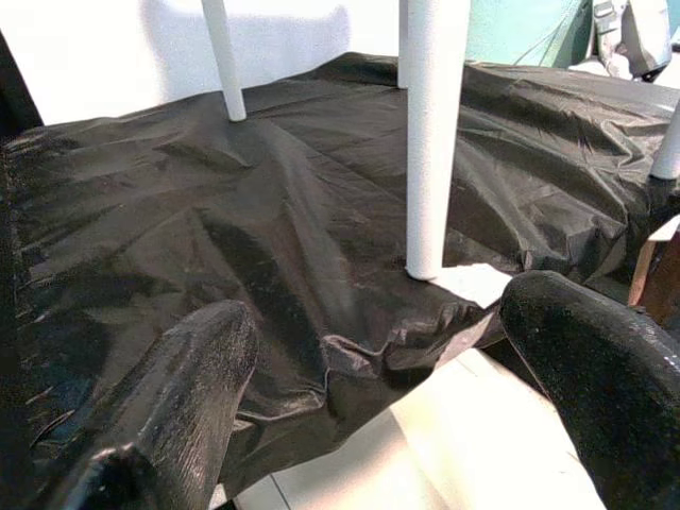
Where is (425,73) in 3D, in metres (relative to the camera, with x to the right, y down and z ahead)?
(0.037, -0.085, 0.204)

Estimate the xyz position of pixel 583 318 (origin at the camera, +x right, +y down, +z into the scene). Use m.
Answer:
(0.042, 0.011, 0.076)

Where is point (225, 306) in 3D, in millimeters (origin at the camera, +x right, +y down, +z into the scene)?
(-26, 11, 93)

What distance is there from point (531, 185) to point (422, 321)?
169mm

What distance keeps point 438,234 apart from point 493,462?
0.750 m

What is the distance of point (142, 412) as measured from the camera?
0.060 meters

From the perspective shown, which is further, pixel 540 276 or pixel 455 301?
pixel 455 301

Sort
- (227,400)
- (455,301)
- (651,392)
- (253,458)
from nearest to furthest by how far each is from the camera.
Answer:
(651,392), (227,400), (253,458), (455,301)

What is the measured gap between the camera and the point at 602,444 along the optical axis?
0.071m

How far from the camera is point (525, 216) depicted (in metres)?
0.310

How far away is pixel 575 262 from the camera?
291mm

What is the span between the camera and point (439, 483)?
31.81 inches

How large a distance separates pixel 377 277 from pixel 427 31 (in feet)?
0.461

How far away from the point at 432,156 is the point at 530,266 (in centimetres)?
10.5

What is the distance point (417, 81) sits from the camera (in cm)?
20.9

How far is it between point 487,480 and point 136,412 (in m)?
0.899

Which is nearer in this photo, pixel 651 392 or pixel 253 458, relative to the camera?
pixel 651 392

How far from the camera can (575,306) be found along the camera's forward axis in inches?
3.13

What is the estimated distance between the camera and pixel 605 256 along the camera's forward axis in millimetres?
310

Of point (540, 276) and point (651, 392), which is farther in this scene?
point (540, 276)

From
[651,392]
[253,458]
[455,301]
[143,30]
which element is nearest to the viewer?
[651,392]

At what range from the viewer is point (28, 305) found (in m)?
0.258

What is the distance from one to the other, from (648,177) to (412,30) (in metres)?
0.273
